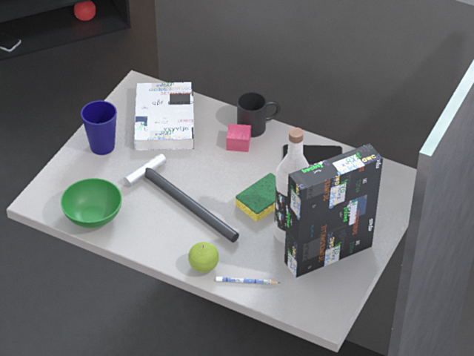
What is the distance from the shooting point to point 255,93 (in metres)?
2.823

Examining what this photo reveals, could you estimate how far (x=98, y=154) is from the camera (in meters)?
2.789

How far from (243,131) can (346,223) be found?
42.5 cm

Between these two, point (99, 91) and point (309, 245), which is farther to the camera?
point (99, 91)

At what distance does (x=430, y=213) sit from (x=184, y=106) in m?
0.917

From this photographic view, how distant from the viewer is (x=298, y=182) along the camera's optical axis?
234.8cm

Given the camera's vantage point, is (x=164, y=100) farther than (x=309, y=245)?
Yes

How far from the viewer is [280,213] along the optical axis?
8.327 ft

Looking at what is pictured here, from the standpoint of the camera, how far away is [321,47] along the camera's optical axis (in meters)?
2.859

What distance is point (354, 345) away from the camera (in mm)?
3557

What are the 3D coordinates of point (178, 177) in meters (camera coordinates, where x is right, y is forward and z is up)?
(-0.137, 2.739, 0.001)

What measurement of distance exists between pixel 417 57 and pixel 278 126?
0.374 meters

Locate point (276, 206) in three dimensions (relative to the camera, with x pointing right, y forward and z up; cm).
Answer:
(8.5, 254.1, -6.1)

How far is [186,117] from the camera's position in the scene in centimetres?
283.3

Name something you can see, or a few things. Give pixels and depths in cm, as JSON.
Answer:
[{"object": "cup", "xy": [100, 126], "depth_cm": 270.9}, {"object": "sponge", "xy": [258, 198], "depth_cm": 265.1}]

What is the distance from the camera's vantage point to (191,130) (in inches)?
110.24

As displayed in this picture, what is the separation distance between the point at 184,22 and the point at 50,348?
3.710ft

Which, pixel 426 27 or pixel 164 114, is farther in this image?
pixel 164 114
